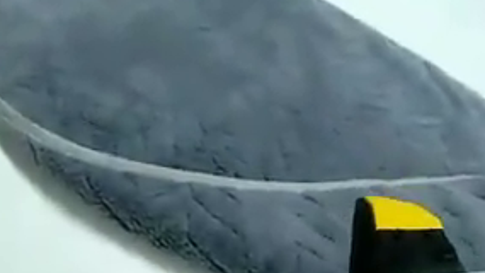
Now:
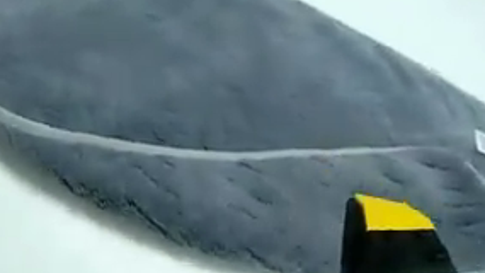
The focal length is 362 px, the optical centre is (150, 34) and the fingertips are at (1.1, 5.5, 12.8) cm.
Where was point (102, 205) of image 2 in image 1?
[158, 244]
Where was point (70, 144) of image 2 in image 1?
[122, 172]
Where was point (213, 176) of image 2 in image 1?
[280, 211]
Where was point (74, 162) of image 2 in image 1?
[127, 195]
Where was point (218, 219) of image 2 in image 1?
[286, 259]
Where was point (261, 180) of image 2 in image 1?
[325, 214]
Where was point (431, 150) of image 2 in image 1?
[484, 179]
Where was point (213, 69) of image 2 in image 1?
[268, 87]
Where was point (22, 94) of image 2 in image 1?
[65, 112]
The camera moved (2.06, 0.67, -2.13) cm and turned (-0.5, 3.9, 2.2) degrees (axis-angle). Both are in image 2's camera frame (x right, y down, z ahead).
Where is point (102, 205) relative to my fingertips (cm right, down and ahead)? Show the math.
Match in image 1: (158, 244)
Lens distortion: too large to triangulate
Depth ≈ 16.4 cm
Right of the camera ≈ -2.4 cm
Down from the camera ≈ 8.5 cm
Offset = (right, down, depth) − fingertips = (-2.4, 8.5, 16.4) − (1.1, 5.5, 12.8) = (-3.5, 3.0, 3.6) cm
Would closing now pinch that exact spot? no
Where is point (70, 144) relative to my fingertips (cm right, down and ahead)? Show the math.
Match in image 1: (122, 172)
Lens distortion: too large to triangulate
Depth ≈ 18.9 cm
Right of the camera ≈ -4.4 cm
Down from the camera ≈ 6.0 cm
Offset = (right, down, depth) − fingertips = (-4.4, 6.0, 18.9) − (1.1, 5.5, 12.8) = (-5.5, 0.5, 6.1) cm
Would closing now pinch that exact spot? no
